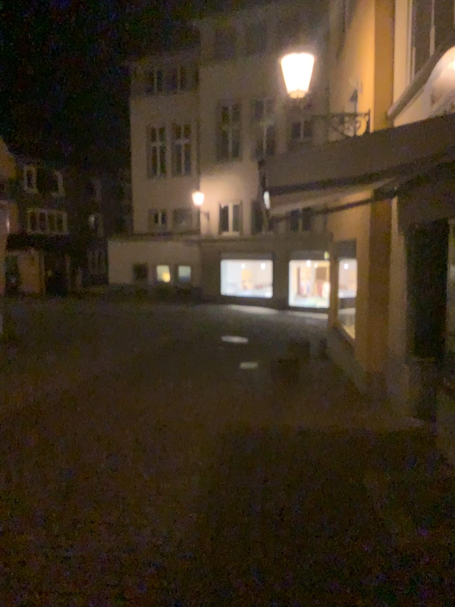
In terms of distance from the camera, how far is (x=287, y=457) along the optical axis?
14.8 ft

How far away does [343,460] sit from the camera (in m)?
4.40

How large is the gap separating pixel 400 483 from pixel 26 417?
3422 mm

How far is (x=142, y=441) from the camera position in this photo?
4656 mm

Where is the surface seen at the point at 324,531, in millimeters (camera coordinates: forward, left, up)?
(3186, -612, -1459)

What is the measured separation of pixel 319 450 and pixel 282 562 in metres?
1.88

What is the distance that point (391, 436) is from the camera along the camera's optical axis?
4.90 m

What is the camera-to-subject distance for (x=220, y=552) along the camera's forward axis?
2.96 meters

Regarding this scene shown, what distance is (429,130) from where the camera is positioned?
9.72 feet

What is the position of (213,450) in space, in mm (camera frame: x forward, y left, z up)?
(4621, 120, -1388)

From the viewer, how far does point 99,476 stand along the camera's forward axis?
3854 millimetres

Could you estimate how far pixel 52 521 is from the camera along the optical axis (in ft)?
10.3

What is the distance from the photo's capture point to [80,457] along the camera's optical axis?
4188 mm

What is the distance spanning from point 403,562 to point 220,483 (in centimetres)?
150

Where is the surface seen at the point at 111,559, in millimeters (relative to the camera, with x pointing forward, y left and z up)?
(2812, 633, -1445)
